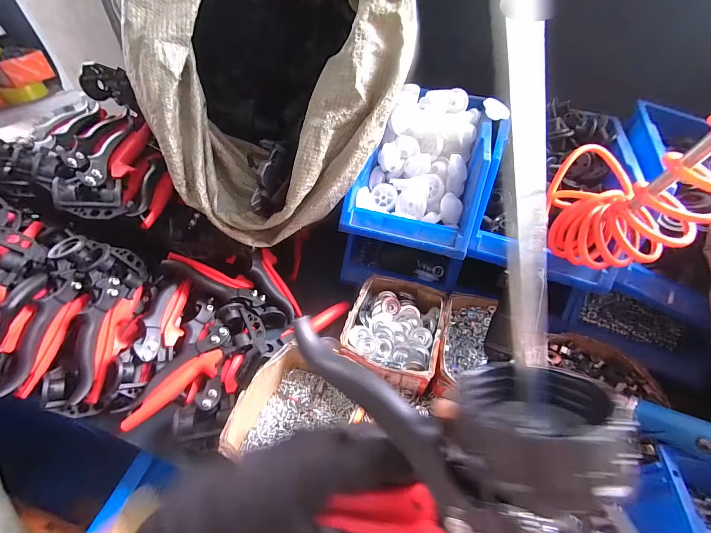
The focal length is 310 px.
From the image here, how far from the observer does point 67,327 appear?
42.1 cm

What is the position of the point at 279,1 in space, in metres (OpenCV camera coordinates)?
(-0.116, -0.406, 0.481)

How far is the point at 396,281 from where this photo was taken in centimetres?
53.0

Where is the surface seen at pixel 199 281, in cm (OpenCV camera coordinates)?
(-25.1, 2.5, 50.7)

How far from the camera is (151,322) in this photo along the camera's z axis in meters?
0.46

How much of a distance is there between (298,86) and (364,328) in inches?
16.43

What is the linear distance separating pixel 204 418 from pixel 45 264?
0.30m

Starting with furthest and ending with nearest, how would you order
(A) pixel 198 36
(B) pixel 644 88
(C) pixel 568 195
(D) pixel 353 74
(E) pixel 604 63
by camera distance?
(E) pixel 604 63, (B) pixel 644 88, (A) pixel 198 36, (C) pixel 568 195, (D) pixel 353 74

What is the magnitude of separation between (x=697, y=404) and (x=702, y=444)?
0.24 m

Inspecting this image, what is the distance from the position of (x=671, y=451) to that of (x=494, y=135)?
0.46 m

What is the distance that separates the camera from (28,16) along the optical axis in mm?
1034

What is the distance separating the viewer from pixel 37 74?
114.3cm

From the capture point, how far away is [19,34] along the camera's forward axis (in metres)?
1.12

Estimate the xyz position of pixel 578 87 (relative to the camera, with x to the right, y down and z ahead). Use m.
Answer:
(0.511, -0.411, 0.720)

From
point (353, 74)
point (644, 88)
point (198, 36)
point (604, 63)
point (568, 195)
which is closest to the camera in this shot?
point (353, 74)

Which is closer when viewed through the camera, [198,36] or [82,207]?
[82,207]

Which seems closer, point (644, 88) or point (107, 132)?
point (107, 132)

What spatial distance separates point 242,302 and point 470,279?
1.315 ft

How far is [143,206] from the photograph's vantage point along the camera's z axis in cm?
46.9

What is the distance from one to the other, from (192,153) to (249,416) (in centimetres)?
37.3

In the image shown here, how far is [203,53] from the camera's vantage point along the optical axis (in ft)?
1.65

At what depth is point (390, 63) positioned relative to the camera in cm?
37.6

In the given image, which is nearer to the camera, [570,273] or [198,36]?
[570,273]
